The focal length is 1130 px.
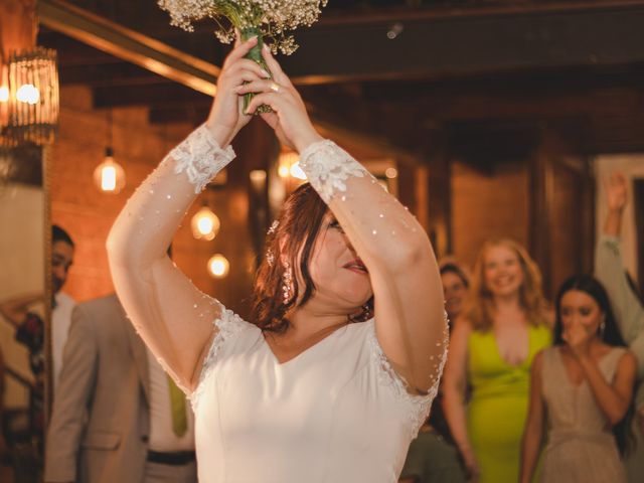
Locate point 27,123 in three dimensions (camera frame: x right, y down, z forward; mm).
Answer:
(-1123, -451, 4312)

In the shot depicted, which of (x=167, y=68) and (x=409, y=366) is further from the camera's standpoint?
(x=167, y=68)

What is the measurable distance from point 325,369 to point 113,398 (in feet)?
8.74

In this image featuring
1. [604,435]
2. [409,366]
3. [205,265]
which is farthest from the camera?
[205,265]

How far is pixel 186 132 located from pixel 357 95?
1373 mm

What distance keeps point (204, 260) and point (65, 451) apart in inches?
214

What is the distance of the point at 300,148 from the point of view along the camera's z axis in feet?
6.06

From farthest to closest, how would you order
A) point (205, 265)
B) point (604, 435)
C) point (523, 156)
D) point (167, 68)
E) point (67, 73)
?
1. point (523, 156)
2. point (205, 265)
3. point (67, 73)
4. point (167, 68)
5. point (604, 435)

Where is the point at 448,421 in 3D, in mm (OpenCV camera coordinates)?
(581, 826, 5199)

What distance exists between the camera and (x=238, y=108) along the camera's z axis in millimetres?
1935

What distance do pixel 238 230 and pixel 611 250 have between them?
3.67 metres

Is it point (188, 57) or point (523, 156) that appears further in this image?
point (523, 156)

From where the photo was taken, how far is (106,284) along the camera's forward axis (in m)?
6.20

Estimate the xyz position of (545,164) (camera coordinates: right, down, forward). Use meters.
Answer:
(2.06, -0.71, 10.42)

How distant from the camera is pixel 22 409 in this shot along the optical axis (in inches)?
189

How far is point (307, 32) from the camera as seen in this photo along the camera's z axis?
6.57 metres

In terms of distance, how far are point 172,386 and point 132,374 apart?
0.17 m

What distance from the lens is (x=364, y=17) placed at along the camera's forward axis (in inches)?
253

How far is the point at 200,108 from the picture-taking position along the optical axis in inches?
332

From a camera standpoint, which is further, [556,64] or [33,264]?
[556,64]

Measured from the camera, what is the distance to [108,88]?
7.82m

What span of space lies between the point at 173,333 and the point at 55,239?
3.17 metres

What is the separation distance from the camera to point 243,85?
75.7 inches
